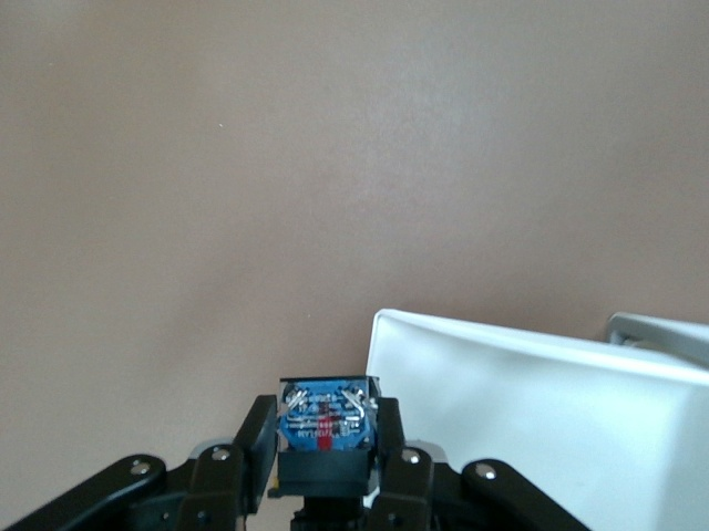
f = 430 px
- Guess how far the spot at pixel <277, 129> is from the lens. In millimeters, please. Number only.
= 337
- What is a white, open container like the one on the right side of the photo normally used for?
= It is normally used for holding or storing items.
- I want to know how far the spot located at <328, 418> is from the camera. In millimeters, please. Number only.
= 143
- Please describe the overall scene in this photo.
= The photo shows a plain, beige-brown surface that fills most of the view. Black mechanical gripper parts with silver screws appear along the bottom edge, with a transparent-cased component showing blue and red parts between them. A white, smooth-sided container occupies the lower right, with a grey object partly visible behind its edge.
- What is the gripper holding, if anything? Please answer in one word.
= Nothing
